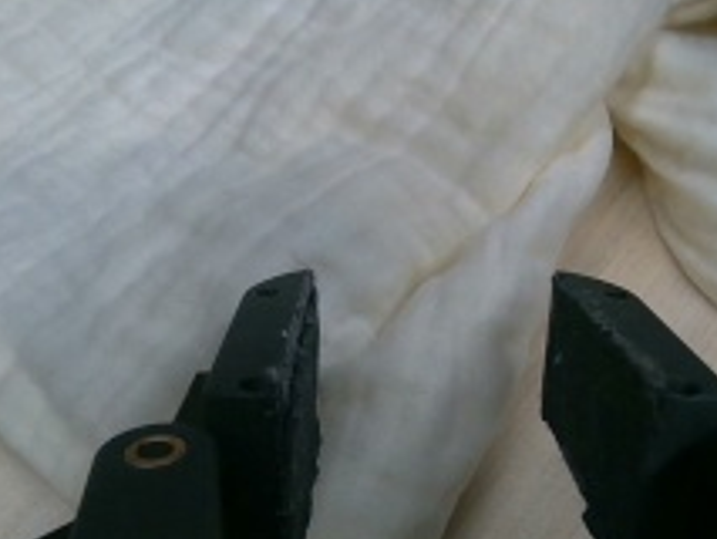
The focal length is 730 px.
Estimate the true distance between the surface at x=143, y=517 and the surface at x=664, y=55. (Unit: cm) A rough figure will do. 12 centimetres
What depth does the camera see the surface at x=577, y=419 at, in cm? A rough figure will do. 9 centimetres
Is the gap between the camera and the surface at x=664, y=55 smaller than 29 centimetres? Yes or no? Yes
